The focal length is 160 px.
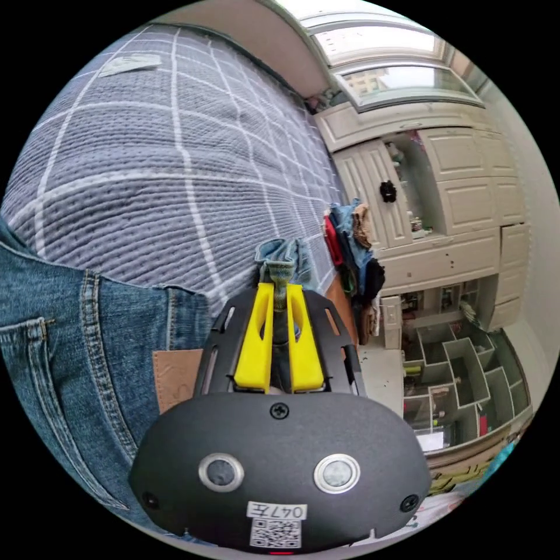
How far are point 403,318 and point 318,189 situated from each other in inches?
116.61

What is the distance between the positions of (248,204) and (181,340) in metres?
0.354

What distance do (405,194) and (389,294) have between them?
1.437 metres

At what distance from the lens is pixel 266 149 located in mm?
518

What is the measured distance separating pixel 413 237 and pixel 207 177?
2.401 m

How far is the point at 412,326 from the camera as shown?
8.492 ft

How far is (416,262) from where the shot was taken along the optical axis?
1.712 meters

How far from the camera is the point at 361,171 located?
1574 millimetres

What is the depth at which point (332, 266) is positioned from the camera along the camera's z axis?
1.019 meters

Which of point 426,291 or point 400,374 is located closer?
point 400,374

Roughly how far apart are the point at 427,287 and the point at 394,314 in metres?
0.640

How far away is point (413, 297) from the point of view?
2592 millimetres

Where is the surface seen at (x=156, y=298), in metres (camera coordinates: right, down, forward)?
(-0.142, 0.017, 0.156)

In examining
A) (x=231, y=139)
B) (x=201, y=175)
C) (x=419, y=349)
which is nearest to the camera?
(x=201, y=175)

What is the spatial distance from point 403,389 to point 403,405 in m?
0.275

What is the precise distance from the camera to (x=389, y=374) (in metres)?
2.050

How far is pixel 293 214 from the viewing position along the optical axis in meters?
0.626

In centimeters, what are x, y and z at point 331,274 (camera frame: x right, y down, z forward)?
(30.1, -5.7, 96.3)

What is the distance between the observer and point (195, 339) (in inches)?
7.28

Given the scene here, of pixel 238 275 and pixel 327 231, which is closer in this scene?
pixel 238 275

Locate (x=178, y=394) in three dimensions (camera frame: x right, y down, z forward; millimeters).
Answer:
(-117, 126, 140)

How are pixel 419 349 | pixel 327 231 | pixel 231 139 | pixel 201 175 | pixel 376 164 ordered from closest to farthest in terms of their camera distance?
1. pixel 201 175
2. pixel 231 139
3. pixel 327 231
4. pixel 376 164
5. pixel 419 349

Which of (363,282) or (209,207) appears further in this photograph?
(363,282)
